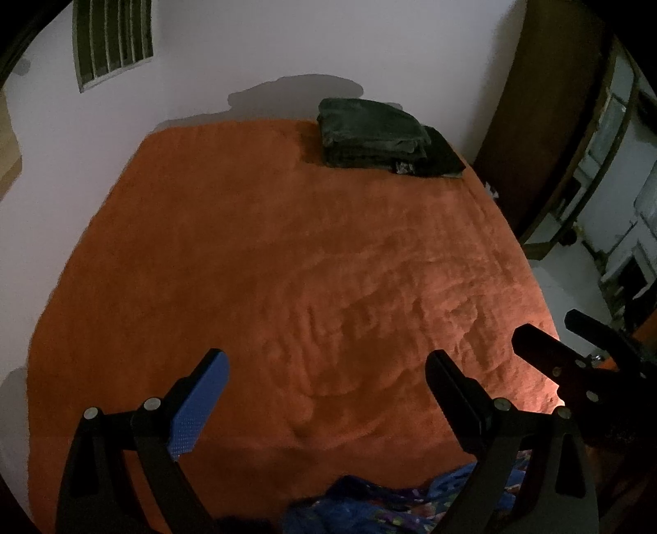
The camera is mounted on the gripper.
In this image, the depth of the spot at pixel column 293, row 234 is roughly 57.0 cm.
Depth comparison of the spot at pixel column 408, row 476 and the spot at pixel column 214, row 220: the farther is the spot at pixel column 214, row 220.
The distance separating the spot at pixel column 219, row 280 and the spot at pixel column 376, row 383 is roughly 35.8 cm.
